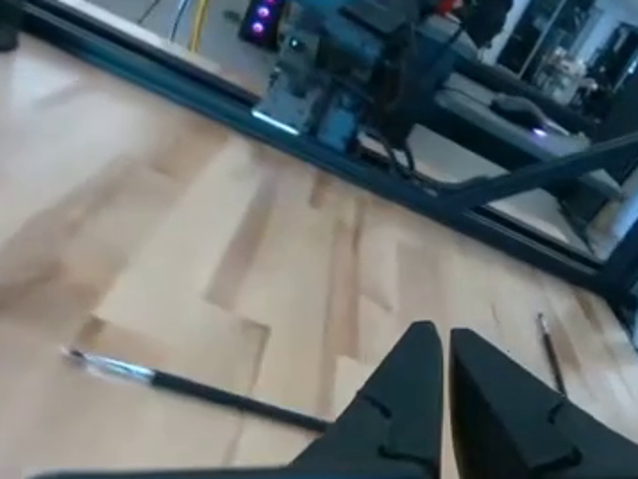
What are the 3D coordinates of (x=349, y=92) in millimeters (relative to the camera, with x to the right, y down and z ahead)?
(32, -145, 575)

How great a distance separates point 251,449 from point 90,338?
94 mm

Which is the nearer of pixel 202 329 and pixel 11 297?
pixel 11 297

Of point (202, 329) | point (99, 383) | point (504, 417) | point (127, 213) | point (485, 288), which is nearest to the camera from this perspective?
point (504, 417)

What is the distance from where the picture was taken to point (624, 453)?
0.06 meters

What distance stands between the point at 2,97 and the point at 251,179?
0.19 meters

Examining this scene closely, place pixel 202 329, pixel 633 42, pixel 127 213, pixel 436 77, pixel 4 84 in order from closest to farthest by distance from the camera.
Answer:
1. pixel 202 329
2. pixel 127 213
3. pixel 4 84
4. pixel 436 77
5. pixel 633 42

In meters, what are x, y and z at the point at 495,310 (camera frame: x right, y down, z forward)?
(0.157, 0.063, 0.496)

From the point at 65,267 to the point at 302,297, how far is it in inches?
5.60

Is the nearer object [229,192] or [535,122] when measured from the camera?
[229,192]

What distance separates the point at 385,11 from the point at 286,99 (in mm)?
151

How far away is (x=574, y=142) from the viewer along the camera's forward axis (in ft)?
3.55

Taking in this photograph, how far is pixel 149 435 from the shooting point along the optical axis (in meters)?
0.26

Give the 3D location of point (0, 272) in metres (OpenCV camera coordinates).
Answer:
(-0.154, 0.016, 0.306)

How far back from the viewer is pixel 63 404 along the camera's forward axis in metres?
0.26

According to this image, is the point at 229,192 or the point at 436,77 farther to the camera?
the point at 436,77

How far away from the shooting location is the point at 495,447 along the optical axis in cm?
7.1

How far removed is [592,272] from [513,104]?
460 mm

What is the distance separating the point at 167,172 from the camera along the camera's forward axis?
460 mm

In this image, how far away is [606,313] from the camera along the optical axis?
23.67 inches

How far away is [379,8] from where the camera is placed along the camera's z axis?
1.810ft

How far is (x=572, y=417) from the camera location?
0.07 meters

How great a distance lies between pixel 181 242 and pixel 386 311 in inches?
5.90
